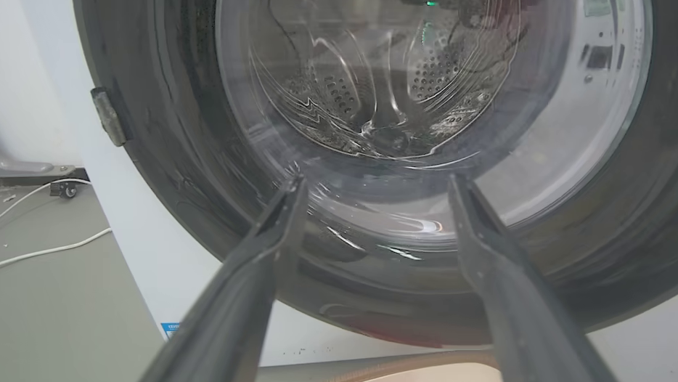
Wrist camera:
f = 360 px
Which is further into the scene, point x=422, y=190 or point x=167, y=280? Use a full sentence.
Of point x=422, y=190 and point x=167, y=280, the one with the larger depth is point x=167, y=280.
between point x=433, y=171 and point x=122, y=328 which is further from camera
Use a full sentence.
Of the pair point x=433, y=171 and point x=122, y=328, the one farther out is point x=122, y=328.
In three-dimensional space, how far apart are point x=422, y=190 and point x=526, y=102, in cm? Use a full sentence.
Measured point to point, point x=422, y=190 and point x=526, y=102 are 14.6 centimetres apart.
Would point x=68, y=47 be farther from the viewpoint than point x=319, y=361? True or false?
false
What's the range from the camera to point x=526, y=102, in cm? Use a full sentence.
The distance between the camera and point x=526, y=102 comes out to 34.9 centimetres.
need distance point x=68, y=47 to point x=122, y=328
I need it in cm. Tell me briefly.
The 3D distance between point x=68, y=47 and point x=122, y=328 comes to 55.8 centimetres.
